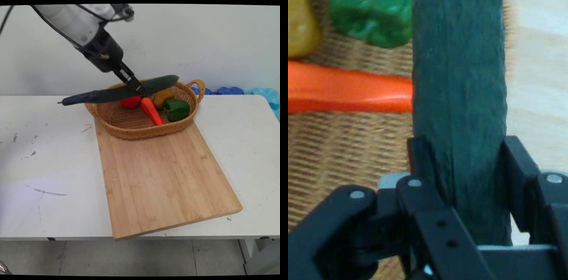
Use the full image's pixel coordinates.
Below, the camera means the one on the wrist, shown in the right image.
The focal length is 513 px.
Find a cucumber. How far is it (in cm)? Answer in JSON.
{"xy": [459, 65], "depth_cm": 16.6}
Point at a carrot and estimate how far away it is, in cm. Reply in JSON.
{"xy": [312, 87], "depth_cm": 37.9}
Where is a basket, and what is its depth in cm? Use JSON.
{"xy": [303, 176], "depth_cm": 39.4}
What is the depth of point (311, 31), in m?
0.382
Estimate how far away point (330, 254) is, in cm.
11.5
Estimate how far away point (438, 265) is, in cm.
9.5
